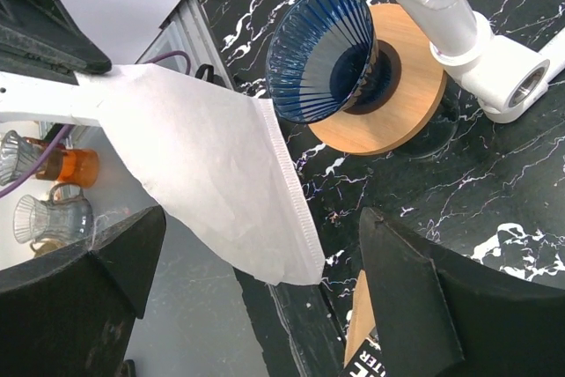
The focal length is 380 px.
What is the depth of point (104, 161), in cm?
82.6
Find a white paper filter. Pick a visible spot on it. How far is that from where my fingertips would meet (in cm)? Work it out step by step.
Where the fingertips would meet: pixel (258, 214), depth ≈ 14.9 cm
White paper filter: pixel (194, 134), depth ≈ 15.6 cm
Ahead = object depth − fingertip depth = 15.6 − 14.9 = 0.7 cm
Right of the fingertips ≈ -2.7 cm
Down from the fingertips ≈ -3.2 cm
Distance = √(ahead² + right² + down²) = √(0.7² + (-2.7)² + (-3.2)²) = 4.2 cm
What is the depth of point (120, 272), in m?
0.107
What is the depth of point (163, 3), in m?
0.712
